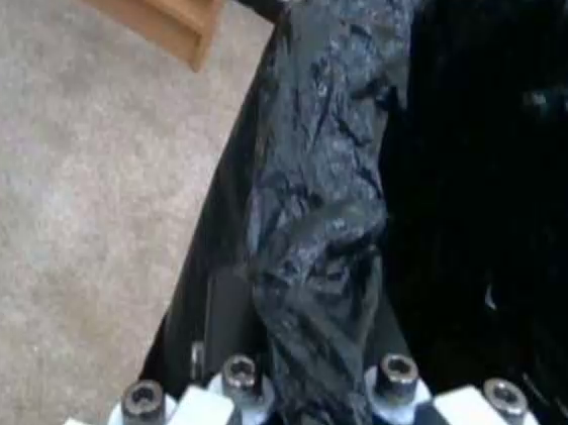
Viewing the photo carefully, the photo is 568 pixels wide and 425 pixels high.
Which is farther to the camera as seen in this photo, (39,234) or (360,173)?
(39,234)

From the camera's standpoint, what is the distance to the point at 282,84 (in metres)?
0.12

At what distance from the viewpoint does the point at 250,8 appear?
1.17 m

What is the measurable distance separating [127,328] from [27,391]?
0.390 ft

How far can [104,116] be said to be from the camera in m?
0.72

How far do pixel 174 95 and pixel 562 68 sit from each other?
710mm

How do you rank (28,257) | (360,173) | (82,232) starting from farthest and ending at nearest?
(82,232) > (28,257) > (360,173)

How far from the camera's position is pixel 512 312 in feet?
0.80

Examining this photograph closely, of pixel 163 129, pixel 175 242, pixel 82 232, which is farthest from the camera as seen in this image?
pixel 163 129

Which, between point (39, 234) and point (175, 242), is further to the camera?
point (175, 242)

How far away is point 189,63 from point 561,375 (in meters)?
0.79

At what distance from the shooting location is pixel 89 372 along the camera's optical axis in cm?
48.2

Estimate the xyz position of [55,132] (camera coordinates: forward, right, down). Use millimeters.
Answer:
(649, -309, -81)

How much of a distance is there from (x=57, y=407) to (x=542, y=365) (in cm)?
40.5

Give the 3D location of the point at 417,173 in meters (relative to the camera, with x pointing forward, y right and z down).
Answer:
(0.212, 0.055, -0.012)

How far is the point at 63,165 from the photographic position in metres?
0.62

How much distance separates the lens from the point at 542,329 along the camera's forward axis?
24.0cm

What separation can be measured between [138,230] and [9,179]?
0.16m

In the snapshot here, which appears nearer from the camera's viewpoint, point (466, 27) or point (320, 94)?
point (320, 94)

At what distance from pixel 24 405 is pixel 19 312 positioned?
0.268 feet

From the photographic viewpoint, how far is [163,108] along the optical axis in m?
0.80

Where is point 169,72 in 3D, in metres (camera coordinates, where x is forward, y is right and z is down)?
(0.866, -0.202, -0.184)

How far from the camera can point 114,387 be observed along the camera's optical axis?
487mm
